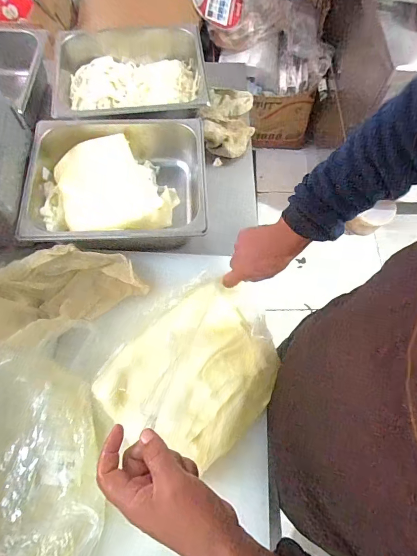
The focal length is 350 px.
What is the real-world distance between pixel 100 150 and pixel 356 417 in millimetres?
656

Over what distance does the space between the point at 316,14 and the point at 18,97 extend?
3.807 feet

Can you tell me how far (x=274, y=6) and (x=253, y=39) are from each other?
142 mm

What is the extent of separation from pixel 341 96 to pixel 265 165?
1.350ft

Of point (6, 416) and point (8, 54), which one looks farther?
point (8, 54)

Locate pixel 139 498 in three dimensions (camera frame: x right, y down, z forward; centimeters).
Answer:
(-6.0, 19.3, 30.4)

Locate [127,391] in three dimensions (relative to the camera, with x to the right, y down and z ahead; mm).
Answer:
(-120, 166, 509)

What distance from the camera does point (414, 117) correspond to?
1.181 ft

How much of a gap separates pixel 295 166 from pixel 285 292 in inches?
23.44

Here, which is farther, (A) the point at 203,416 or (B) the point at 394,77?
(B) the point at 394,77

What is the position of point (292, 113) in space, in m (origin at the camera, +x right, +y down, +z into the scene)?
(0.347, -0.681, 1.437)

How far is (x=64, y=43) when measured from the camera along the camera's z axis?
0.786 m

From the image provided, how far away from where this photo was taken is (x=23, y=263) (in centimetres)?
59.8

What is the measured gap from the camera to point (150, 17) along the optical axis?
4.905 feet

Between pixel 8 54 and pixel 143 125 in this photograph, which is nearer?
pixel 143 125

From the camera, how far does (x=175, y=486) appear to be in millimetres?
293

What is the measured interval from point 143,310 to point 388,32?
1.027 meters

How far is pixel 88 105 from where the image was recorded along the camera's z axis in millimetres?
759

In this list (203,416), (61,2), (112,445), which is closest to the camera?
(112,445)

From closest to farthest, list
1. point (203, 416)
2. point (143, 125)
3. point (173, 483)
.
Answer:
point (173, 483)
point (203, 416)
point (143, 125)

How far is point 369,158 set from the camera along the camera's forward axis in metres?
0.416

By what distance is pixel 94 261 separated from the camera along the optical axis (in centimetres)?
62.0

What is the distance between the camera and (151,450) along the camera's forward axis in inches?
12.61
